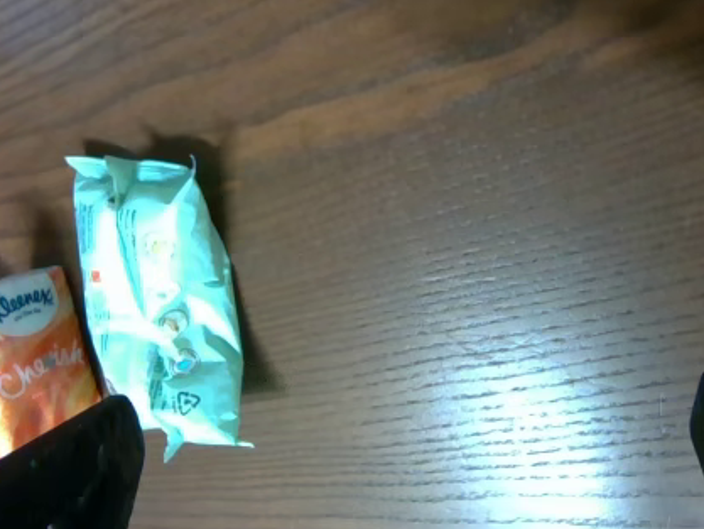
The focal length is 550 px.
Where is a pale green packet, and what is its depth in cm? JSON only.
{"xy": [154, 252], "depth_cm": 21.2}
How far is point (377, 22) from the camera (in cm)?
19.3
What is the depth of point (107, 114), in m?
0.241
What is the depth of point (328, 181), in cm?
21.2
